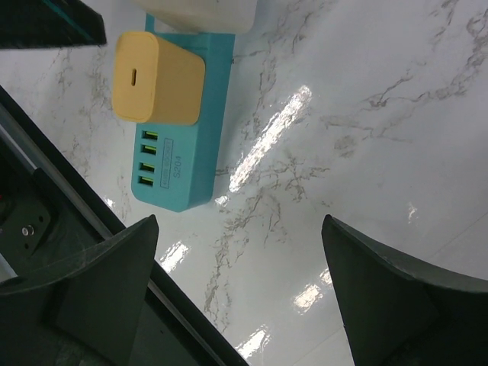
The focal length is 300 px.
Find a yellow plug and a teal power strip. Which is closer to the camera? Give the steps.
Yellow plug: pixel (158, 76), depth ≈ 14.1 cm
Teal power strip: pixel (175, 156), depth ≈ 19.2 cm
Depths: 14.1 < 19.2
Closer: yellow plug
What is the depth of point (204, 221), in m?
0.226
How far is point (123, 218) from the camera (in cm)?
25.8
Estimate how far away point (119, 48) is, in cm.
14.7
